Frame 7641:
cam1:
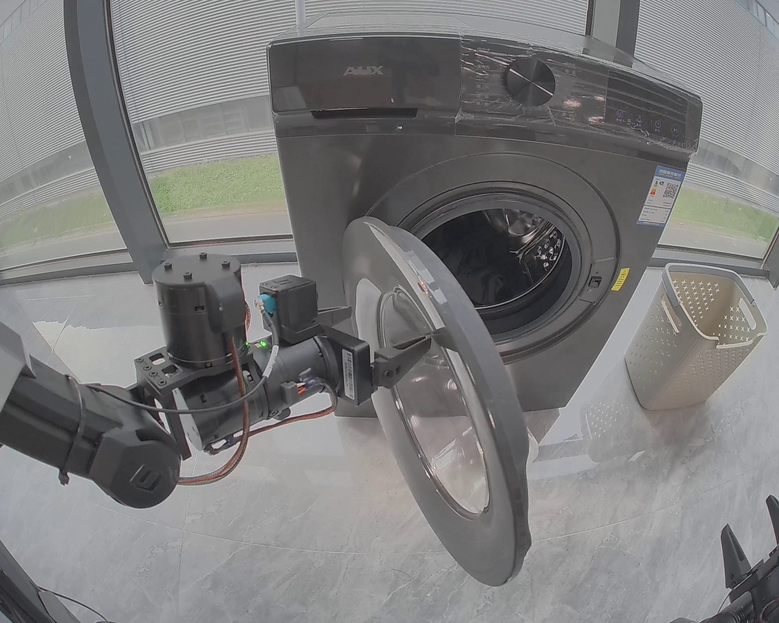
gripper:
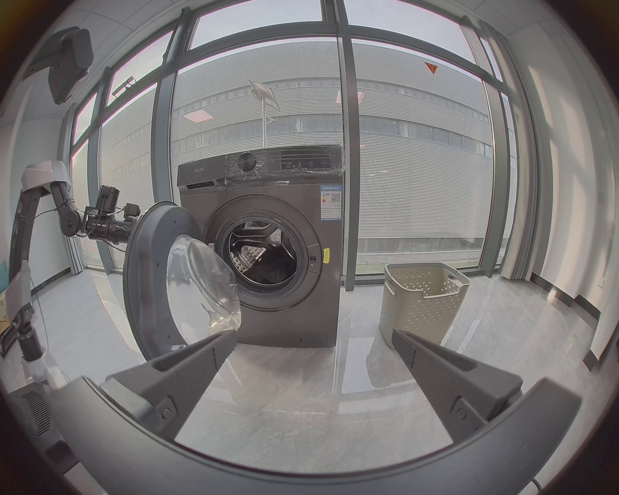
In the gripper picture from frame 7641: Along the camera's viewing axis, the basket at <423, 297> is 22 in out.
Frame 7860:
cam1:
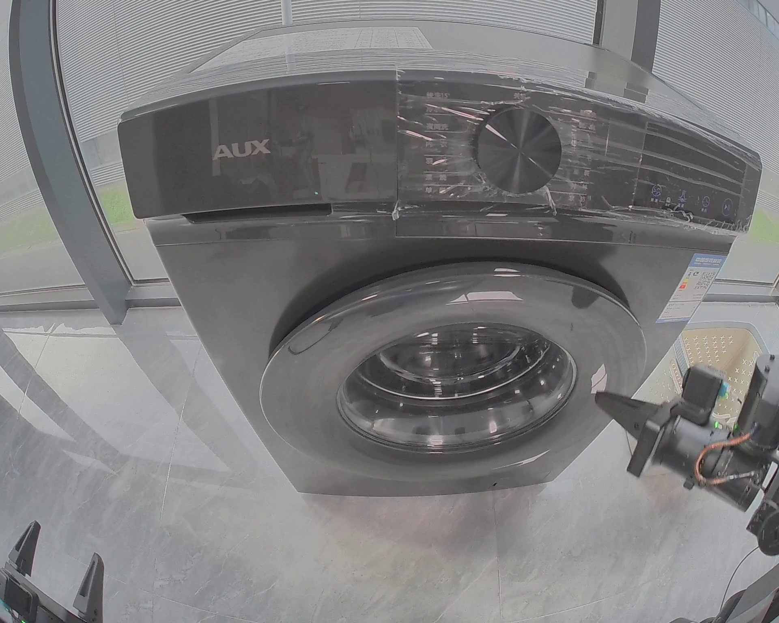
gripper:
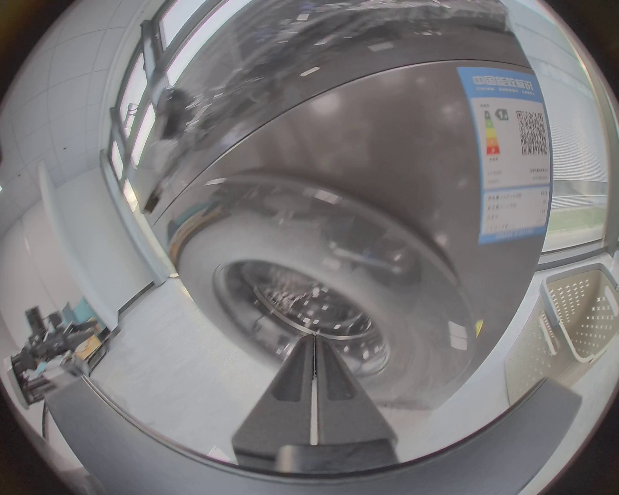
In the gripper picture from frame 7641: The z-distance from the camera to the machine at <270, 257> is 25 in.
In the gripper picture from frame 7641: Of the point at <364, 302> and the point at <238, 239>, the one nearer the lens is the point at <238, 239>.
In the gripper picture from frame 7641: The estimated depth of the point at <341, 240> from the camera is 22 in.
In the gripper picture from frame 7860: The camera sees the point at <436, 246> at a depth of 4 in.
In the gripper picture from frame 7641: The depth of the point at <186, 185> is 19 in.
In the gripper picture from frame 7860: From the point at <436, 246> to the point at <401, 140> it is 3 in.
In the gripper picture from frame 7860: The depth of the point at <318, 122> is 3 in.
